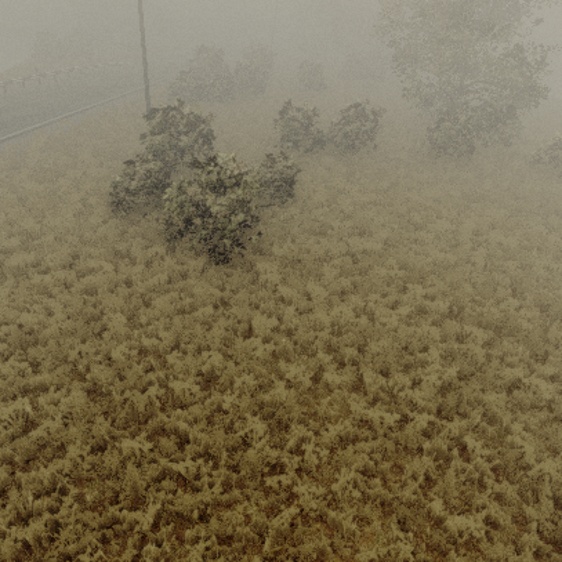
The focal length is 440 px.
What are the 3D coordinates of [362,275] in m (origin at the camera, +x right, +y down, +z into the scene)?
(2.56, -0.20, 13.54)

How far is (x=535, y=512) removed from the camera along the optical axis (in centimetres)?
731

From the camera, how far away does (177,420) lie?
9196 mm

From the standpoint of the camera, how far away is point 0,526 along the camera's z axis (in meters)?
7.40

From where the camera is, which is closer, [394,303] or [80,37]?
[394,303]

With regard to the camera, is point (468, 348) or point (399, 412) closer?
point (399, 412)

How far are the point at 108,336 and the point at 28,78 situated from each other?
33.3m

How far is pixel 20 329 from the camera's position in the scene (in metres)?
11.6

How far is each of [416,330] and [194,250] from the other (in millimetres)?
6992

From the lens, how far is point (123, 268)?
520 inches

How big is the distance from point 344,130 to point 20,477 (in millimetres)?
21062

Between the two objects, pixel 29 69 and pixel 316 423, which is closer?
pixel 316 423

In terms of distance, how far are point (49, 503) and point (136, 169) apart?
1107 centimetres

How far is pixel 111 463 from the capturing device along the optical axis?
8.31m

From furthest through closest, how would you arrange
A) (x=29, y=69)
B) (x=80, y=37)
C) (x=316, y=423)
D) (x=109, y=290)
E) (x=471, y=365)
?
(x=80, y=37)
(x=29, y=69)
(x=109, y=290)
(x=471, y=365)
(x=316, y=423)

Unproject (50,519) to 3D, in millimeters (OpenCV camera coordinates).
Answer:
(-3542, 3674, 7464)

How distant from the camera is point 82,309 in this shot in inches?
466

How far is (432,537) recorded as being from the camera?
7.31 meters

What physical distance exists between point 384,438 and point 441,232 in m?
9.66

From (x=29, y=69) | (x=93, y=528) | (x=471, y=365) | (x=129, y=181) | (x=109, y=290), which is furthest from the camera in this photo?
(x=29, y=69)

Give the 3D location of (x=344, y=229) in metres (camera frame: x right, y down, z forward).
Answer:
(2.35, -1.89, 15.80)
